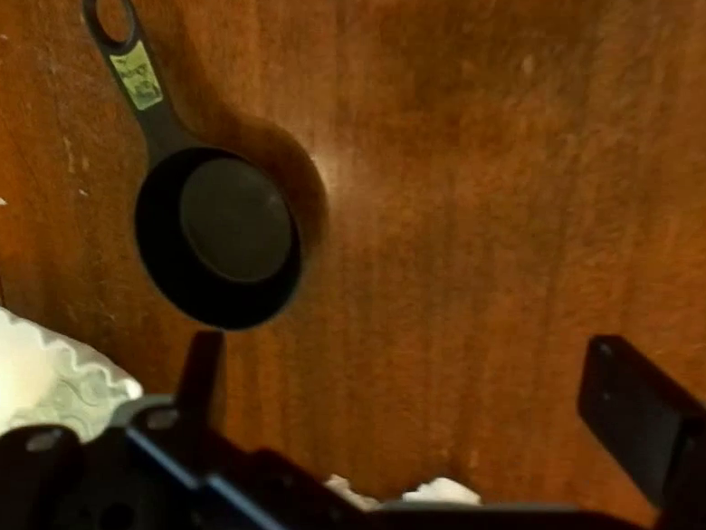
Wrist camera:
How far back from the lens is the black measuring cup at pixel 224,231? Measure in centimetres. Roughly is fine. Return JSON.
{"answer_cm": 35}
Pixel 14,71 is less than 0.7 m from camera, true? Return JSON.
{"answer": true}
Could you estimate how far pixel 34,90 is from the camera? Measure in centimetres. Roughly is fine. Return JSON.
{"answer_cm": 33}
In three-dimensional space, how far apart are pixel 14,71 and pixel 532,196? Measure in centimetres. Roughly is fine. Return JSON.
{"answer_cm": 27}
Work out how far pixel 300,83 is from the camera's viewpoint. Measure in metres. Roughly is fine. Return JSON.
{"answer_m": 0.32}
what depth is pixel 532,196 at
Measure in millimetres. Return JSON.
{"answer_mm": 335}
